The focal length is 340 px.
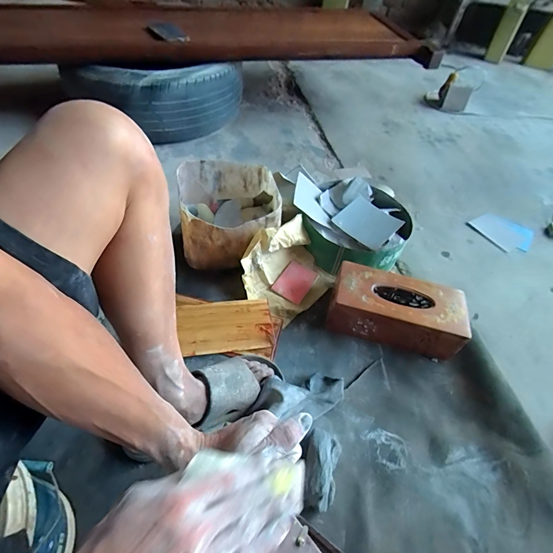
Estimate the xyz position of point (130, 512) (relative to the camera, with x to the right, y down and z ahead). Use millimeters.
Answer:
(-104, 168, 244)

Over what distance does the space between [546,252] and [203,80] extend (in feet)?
3.597

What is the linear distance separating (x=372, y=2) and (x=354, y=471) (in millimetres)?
2624

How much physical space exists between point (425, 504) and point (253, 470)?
399 millimetres

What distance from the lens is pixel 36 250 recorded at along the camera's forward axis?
12.75 inches

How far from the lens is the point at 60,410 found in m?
0.286

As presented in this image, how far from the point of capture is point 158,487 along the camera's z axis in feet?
0.863

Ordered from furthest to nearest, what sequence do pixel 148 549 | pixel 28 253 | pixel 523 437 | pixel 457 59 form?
pixel 457 59, pixel 523 437, pixel 28 253, pixel 148 549

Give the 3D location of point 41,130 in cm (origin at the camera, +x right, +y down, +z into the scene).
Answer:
(-22.3, -13.8, 32.5)

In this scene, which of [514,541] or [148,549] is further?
[514,541]

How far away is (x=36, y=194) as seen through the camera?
0.323 metres

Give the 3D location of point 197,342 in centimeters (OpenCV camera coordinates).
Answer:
(-15.3, 12.9, 67.0)

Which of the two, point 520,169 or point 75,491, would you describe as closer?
point 75,491

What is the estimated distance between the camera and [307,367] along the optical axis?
26.41 inches

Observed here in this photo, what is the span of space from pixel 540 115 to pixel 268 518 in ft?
6.397

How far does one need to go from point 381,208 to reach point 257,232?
370 mm

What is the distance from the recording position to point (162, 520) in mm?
238

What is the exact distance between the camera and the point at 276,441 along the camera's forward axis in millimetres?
322

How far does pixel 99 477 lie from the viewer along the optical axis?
1.731 ft

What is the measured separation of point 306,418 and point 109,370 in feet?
0.630

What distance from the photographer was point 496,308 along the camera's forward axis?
2.604 ft

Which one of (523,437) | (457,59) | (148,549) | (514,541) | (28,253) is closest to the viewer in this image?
(148,549)

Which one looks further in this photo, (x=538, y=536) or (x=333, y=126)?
(x=333, y=126)
